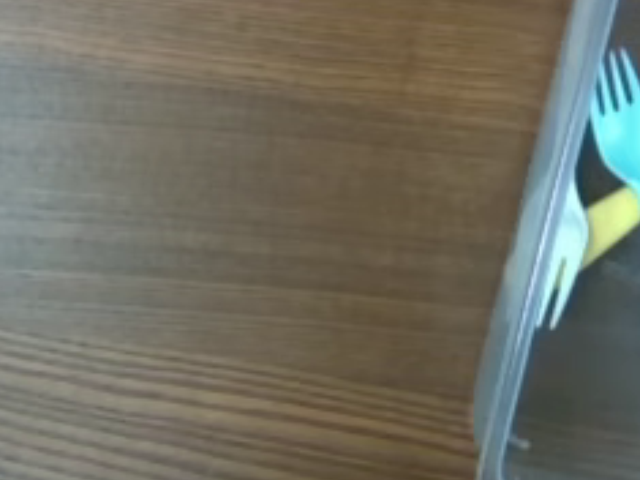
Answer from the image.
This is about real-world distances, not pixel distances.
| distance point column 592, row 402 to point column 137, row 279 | 0.208 m |
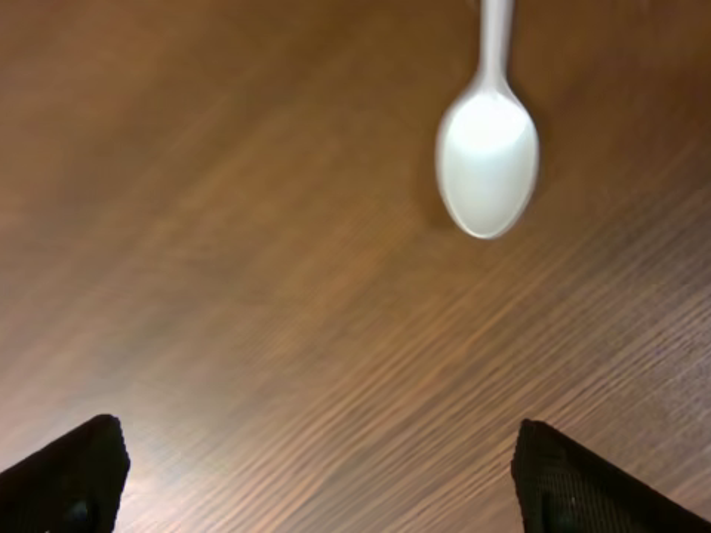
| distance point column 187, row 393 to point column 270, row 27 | 0.173 m |
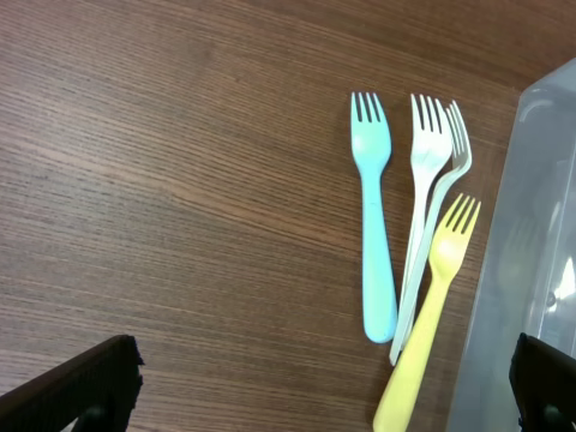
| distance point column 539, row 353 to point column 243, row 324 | 0.175 m |
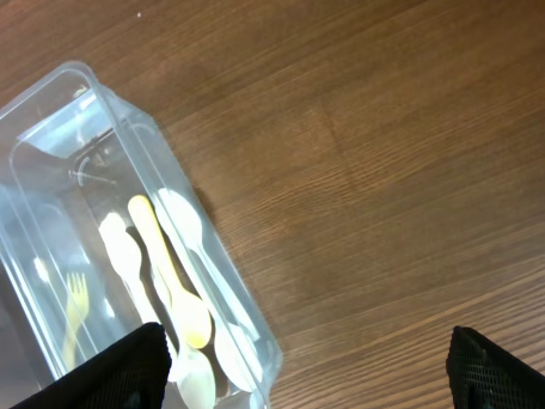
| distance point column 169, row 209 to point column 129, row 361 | 0.304 m |
